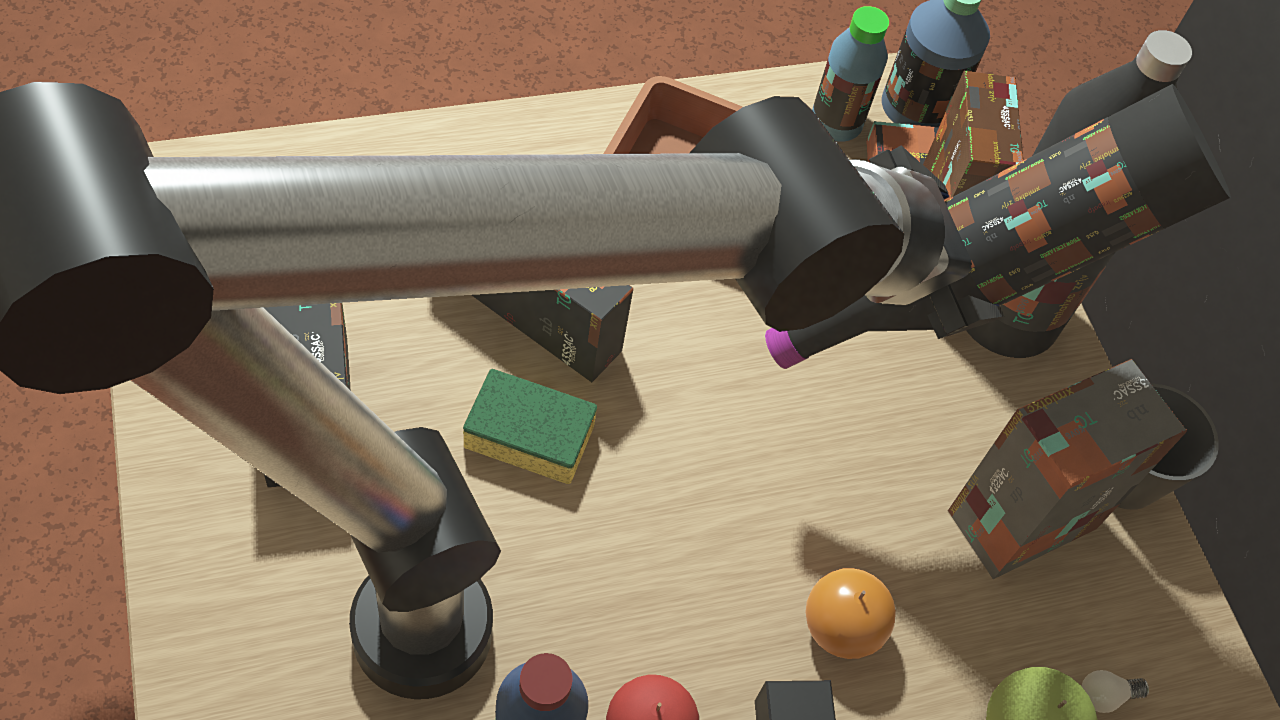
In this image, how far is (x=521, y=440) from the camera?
101.0 centimetres

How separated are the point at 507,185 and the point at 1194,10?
41.74 inches

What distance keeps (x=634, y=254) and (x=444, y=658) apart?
443 millimetres

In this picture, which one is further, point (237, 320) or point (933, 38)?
point (933, 38)

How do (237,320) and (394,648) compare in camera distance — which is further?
(394,648)

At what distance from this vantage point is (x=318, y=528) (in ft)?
3.255

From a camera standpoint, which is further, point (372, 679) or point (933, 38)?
point (933, 38)

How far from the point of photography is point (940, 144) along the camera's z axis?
1.092 meters

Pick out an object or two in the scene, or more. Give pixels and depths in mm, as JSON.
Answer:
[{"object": "bulb", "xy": [1112, 690], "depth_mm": 962}, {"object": "sponge", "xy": [529, 426], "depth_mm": 1017}]

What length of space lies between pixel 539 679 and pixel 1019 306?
1.657ft

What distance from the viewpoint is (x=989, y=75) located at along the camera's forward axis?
104.7 cm

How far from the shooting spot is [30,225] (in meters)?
0.439

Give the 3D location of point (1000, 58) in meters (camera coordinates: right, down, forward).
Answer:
(0.580, -0.485, 2.236)

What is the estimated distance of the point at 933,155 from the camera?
43.69 inches

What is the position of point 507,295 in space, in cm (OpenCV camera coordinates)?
(-10.2, -5.0, 106.9)

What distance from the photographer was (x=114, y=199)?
0.452 m

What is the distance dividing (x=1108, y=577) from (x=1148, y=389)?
174 millimetres

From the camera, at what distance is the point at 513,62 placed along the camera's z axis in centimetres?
212.0
